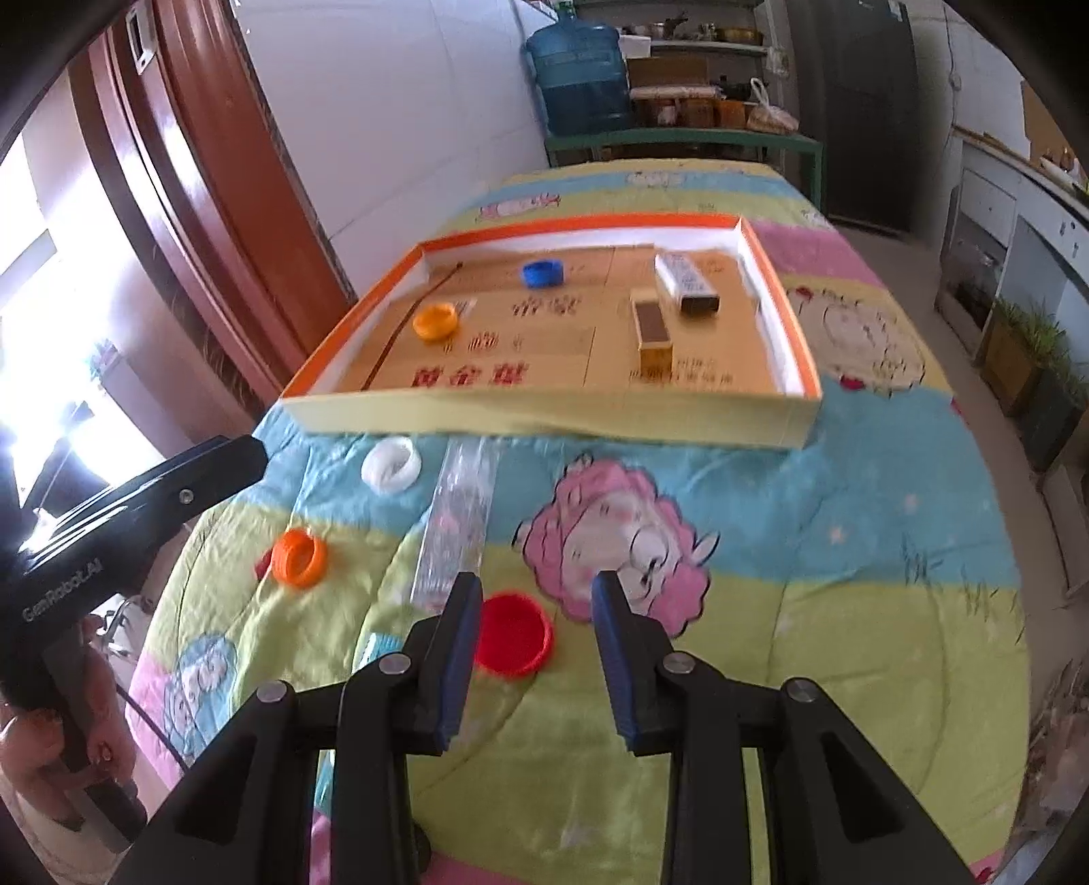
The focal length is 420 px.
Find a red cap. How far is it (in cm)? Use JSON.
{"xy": [516, 628], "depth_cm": 14.4}
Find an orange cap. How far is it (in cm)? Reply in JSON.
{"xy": [300, 554], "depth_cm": 18.9}
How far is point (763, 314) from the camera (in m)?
0.226
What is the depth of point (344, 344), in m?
0.280
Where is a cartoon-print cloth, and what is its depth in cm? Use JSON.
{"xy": [852, 560], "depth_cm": 13.0}
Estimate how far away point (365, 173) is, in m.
0.352
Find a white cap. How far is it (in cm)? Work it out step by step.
Position in the image: (391, 465)
Endpoints: (370, 487), (413, 445)
Span in the image = √((413 − 370)² + (487 − 445)²) = 60 px
True span ≈ 3.1 cm
Distance = focal length × true span ÷ span in the image = 420 × 3.1 ÷ 60 = 21.7 cm
